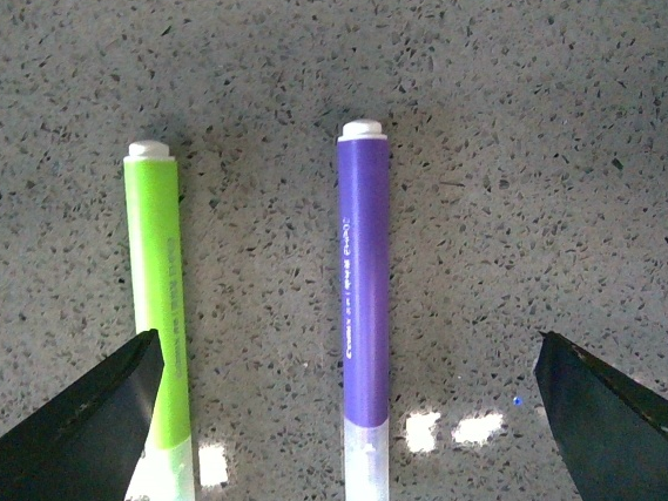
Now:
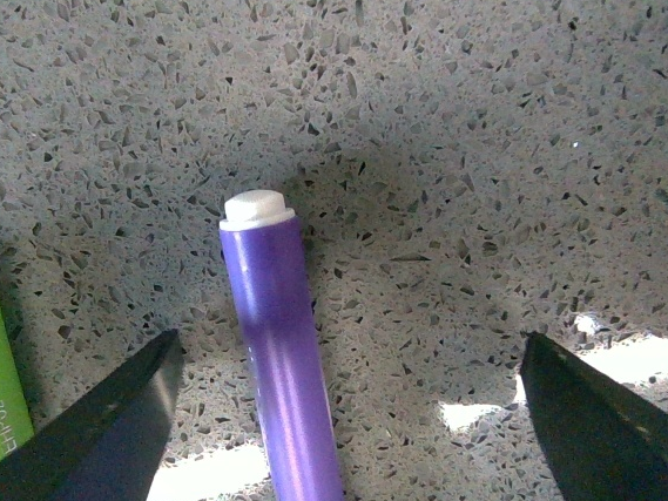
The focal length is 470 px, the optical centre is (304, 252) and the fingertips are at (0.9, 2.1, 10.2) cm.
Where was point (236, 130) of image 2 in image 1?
[353, 81]
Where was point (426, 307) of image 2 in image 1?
[458, 218]
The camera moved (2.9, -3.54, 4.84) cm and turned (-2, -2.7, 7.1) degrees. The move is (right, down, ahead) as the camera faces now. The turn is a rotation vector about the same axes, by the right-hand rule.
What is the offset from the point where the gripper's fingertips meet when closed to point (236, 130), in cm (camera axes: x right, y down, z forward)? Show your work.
In image 1: (353, 81)
Lens distortion: small
Corrected for the turn = (353, 81) rotated by (2, 2.7, -7.1) degrees = (353, 55)
Shift in x = 353 - 236 = 117 px
Pixels from centre = 353 - 304 = 49 px
Depth = (focal length * move right - pixels from centre * move ahead) / shift = (470 * 2.9 - 49 * 4.84) / 117 = (1363 - 237.16) / 117 = 1125.84 / 117 = 9.6 cm
Right of the camera = (x - centre x) * depth / focal length = (236 - 304) * 9.6 / 470 = -1.4 cm
Down from the camera = (y - centre y) * depth / focal length = (130 - 252) * 9.6 / 470 = -2.5 cm
Offset = (right, down, depth) - fingertips = (-1.4, -2.5, 9.6) - (0.9, 2.1, 10.2) = (-2.3, -4.6, -0.6) cm
Between the fingers? no
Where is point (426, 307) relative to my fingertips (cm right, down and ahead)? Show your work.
In image 1: (458, 218)
Lens distortion: small
Corrected for the turn = (458, 218) rotated by (2, 2.7, -7.1) degrees = (477, 180)
Shift in y = 180 - 307 = -127 px
Pixels from centre = 180 - 252 = -72 px
Depth = (focal length * move down - pixels from centre * move ahead) / shift = (470 * (-3.54) - (-72) * 4.84) / (-127) = (-1663.8 - (-348.48)) / (-127) = -1315.32 / (-127) = 10.4 cm
Right of the camera = (x - centre x) * depth / focal length = (426 - 304) * 10.4 / 470 = 2.7 cm
Down from the camera = (y - centre y) * depth / focal length = (307 - 252) * 10.4 / 470 = 1.2 cm
Offset = (right, down, depth) - fingertips = (2.7, 1.2, 10.4) - (0.9, 2.1, 10.2) = (1.8, -0.9, 0.2) cm
Between the fingers? maybe
